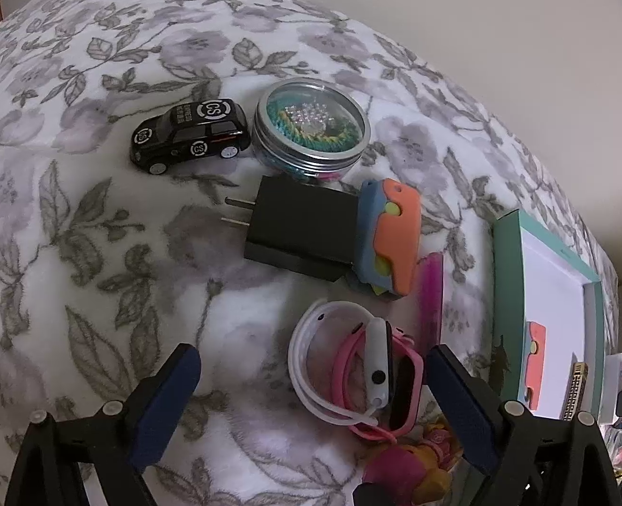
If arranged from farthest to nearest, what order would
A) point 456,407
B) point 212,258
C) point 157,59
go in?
point 157,59
point 212,258
point 456,407

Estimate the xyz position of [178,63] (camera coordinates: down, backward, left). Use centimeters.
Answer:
(-15.2, -18.1, 10.4)

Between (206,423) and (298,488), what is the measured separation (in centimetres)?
6.0

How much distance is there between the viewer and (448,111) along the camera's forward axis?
0.846 feet

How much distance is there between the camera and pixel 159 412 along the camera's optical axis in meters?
0.071

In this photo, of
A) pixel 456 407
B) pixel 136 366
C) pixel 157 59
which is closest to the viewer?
pixel 456 407

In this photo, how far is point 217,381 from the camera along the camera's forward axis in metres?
0.126

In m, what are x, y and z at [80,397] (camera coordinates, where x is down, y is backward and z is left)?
(0.070, -0.099, 0.116)

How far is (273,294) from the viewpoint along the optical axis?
0.148 m

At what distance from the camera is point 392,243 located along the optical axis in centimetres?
15.7

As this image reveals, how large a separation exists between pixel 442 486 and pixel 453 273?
140 mm

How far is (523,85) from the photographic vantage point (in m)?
0.252

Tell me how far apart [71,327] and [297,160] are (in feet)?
0.490

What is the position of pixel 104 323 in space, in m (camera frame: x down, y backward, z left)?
(0.034, -0.116, 0.103)

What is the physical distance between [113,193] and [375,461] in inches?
7.58

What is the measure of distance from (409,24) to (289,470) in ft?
1.432

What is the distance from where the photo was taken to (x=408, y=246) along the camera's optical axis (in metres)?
0.159

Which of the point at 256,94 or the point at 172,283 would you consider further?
the point at 256,94

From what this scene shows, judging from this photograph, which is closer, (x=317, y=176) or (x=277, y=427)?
(x=277, y=427)

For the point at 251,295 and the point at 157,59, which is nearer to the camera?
the point at 251,295

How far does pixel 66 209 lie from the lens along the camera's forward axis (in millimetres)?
123

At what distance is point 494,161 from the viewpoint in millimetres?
256

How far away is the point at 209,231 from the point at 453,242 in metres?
0.166
